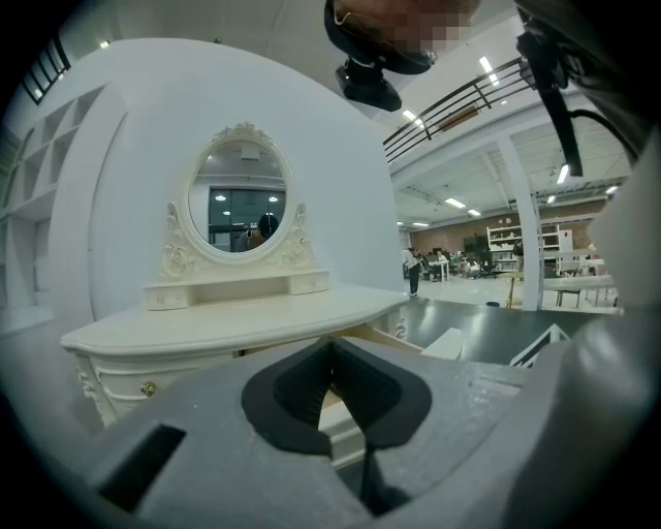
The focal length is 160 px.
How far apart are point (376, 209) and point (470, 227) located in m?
6.06

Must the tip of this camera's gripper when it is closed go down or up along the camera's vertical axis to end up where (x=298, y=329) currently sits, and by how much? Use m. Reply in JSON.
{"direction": "down", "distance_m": 0.071}

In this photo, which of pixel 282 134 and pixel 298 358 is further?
pixel 282 134

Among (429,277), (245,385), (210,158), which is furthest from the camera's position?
(429,277)

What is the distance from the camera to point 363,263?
2.806 ft

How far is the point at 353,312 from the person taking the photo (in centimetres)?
32.9

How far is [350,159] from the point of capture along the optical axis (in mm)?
873

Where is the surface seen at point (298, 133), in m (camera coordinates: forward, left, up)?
(0.716, 0.167, 0.721)

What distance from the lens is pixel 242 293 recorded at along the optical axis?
53.6 cm

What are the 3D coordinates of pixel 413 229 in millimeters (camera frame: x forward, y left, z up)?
(4949, -2926, 1140)

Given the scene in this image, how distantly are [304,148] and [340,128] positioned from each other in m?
0.38

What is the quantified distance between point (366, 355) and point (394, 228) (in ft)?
3.48

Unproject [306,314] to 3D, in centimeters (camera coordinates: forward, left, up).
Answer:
(33.7, 5.1, -11.6)

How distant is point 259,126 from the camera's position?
615 millimetres

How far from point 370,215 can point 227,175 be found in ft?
2.59

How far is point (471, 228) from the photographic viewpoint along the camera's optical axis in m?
4.44

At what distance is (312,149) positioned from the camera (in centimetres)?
75.0

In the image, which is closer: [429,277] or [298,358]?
[298,358]

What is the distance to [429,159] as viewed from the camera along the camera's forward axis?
7.637 ft

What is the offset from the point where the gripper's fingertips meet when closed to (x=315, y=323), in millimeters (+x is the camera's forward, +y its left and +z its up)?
(180, 34, -66)

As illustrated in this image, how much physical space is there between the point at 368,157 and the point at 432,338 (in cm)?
182.0

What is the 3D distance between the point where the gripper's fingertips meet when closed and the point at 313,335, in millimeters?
203

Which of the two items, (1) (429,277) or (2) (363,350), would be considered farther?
(1) (429,277)

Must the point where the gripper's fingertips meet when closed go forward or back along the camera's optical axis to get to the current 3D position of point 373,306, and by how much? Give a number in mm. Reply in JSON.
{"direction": "forward", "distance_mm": 246}

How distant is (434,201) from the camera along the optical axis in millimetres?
4122

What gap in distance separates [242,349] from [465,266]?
668.3cm

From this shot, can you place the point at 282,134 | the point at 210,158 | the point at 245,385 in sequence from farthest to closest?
the point at 282,134, the point at 210,158, the point at 245,385
